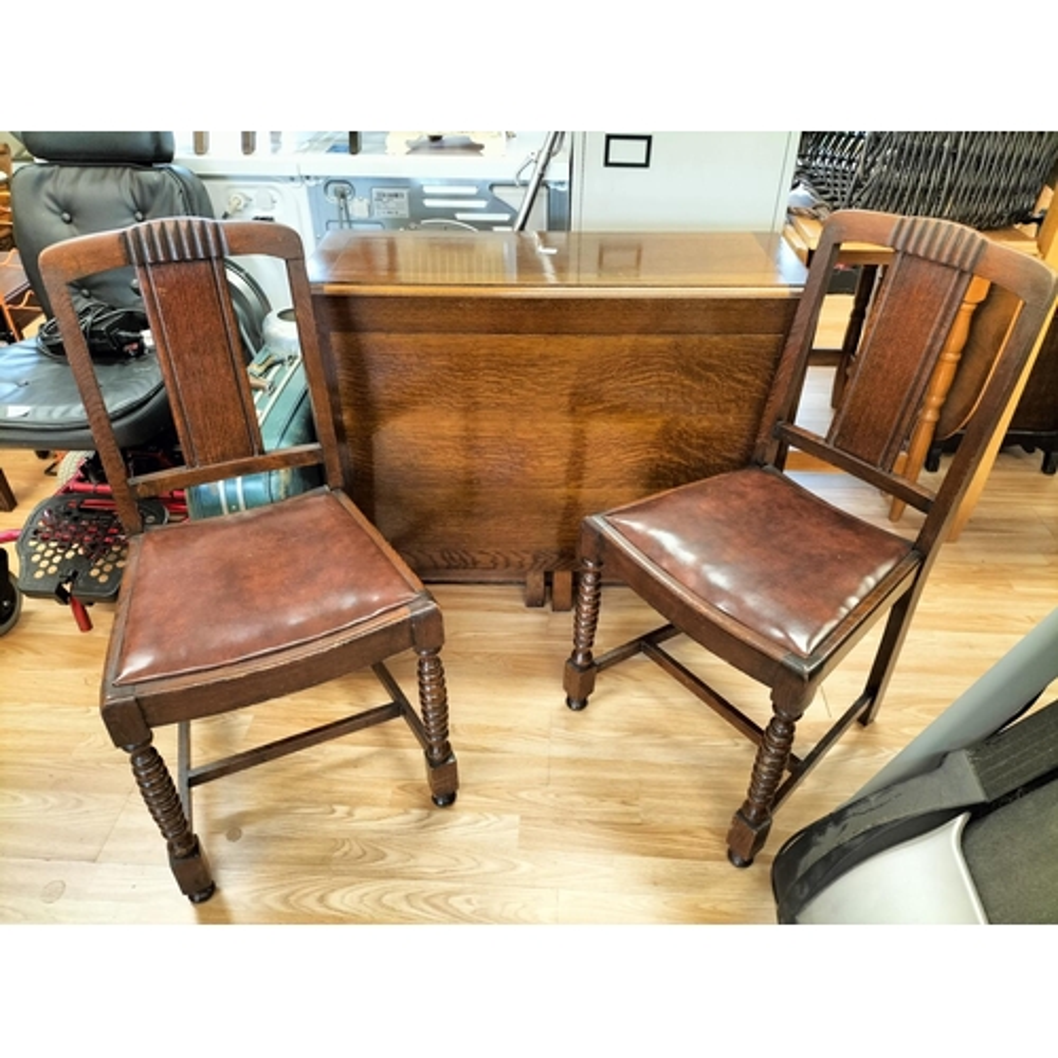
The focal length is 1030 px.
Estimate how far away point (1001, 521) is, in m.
2.279
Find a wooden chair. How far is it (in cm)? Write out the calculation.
Location: (238, 561)
Endpoints: (168, 225), (212, 891)
Span in pixels = sqrt((212 - 168)**2 + (891 - 225)**2) = 667 px
Actual span ~ 94.2 cm
Depth = focal length * actual span / span in pixels = 1030 * 94.2 / 667 = 145.5 cm
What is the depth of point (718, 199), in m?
1.895
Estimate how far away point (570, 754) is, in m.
1.754
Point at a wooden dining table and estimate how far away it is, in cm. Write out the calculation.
Location: (542, 381)
Endpoints: (343, 428), (788, 322)
Span in pixels = sqrt((788 - 343)**2 + (428 - 322)**2) = 457 px
Actual span ~ 78.3 cm
Depth = focal length * actual span / span in pixels = 1030 * 78.3 / 457 = 176.5 cm
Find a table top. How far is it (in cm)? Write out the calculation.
Location: (555, 261)
Endpoints: (309, 261), (800, 265)
Span in pixels = sqrt((800 - 309)**2 + (265 - 261)**2) = 491 px
Actual span ~ 83.6 cm
Depth = focal length * actual span / span in pixels = 1030 * 83.6 / 491 = 175.4 cm
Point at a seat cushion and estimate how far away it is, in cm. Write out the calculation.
Location: (762, 553)
Endpoints: (606, 515), (879, 582)
Span in pixels = sqrt((879 - 606)**2 + (582 - 515)**2) = 281 px
Actual span ~ 41.8 cm
Depth = focal length * actual span / span in pixels = 1030 * 41.8 / 281 = 153.2 cm
